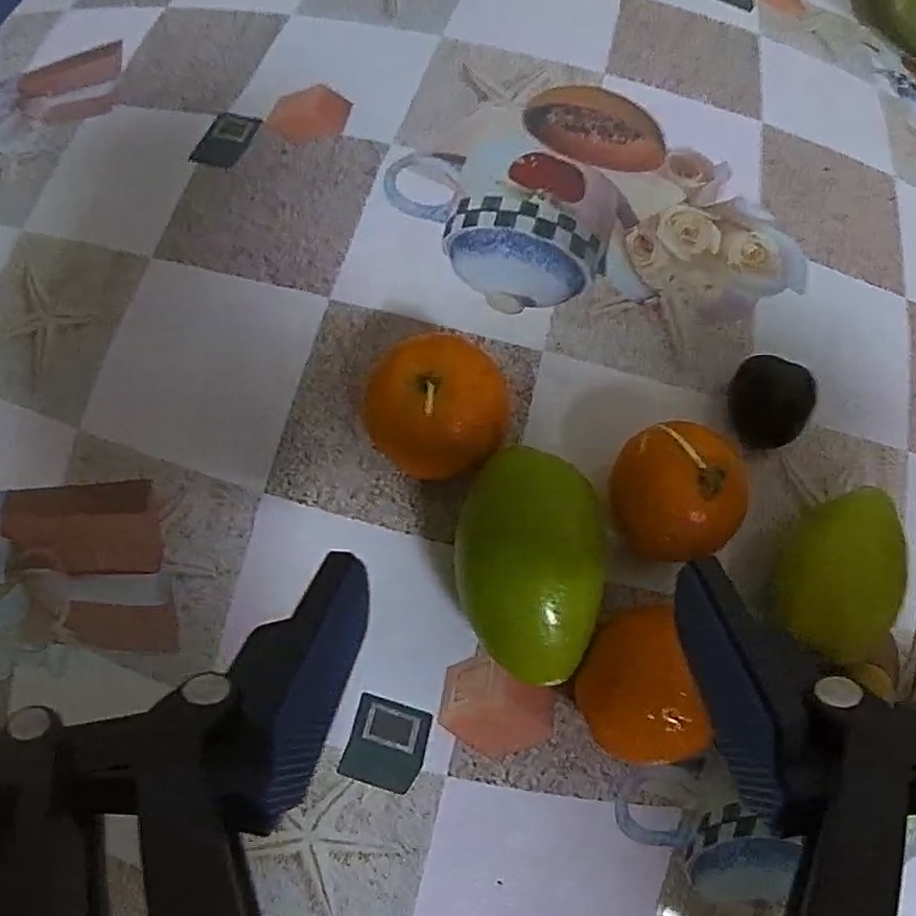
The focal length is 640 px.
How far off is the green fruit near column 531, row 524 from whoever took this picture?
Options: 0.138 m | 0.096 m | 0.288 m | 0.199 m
0.138 m
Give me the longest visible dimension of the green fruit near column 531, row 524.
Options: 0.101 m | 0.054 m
0.054 m
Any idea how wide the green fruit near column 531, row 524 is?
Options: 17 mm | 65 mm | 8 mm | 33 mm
33 mm
